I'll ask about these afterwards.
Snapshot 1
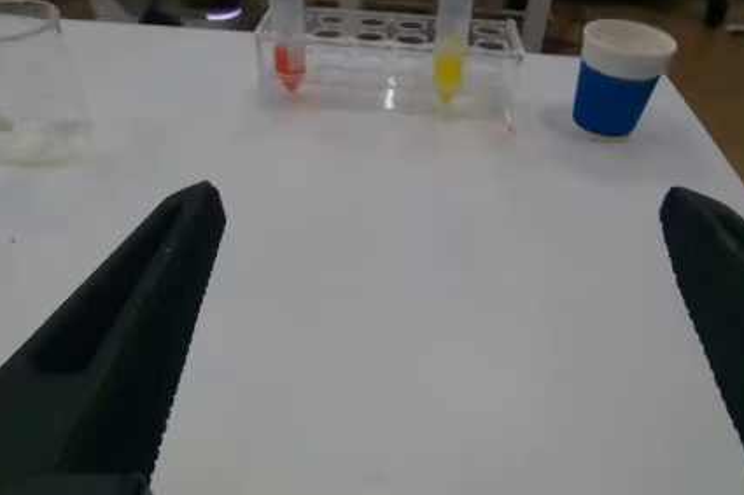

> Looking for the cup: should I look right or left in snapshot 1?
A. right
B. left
A. right
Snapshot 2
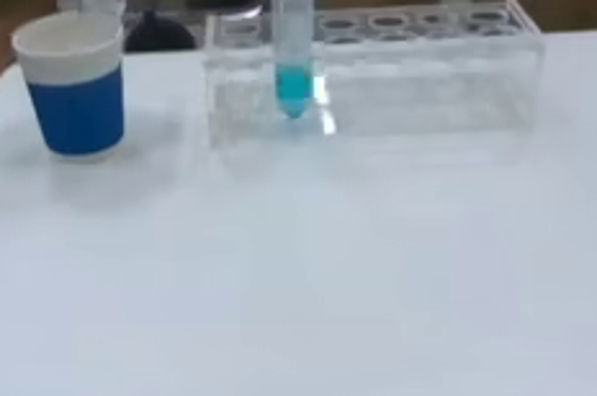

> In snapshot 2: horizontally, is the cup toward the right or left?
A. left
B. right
A. left
